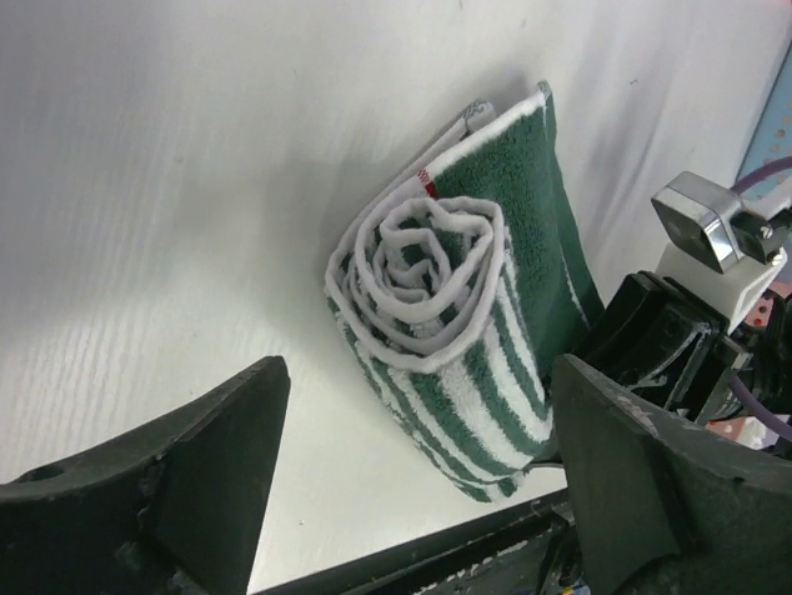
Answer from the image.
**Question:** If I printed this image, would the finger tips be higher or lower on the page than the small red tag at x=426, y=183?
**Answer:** The finger tips are lower in the image.

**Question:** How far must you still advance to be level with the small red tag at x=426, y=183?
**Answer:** The small red tag at x=426, y=183 is 8.6 centimetres ahead.

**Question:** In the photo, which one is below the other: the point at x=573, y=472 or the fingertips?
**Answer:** The point at x=573, y=472 appears below the fingertips in the photo.

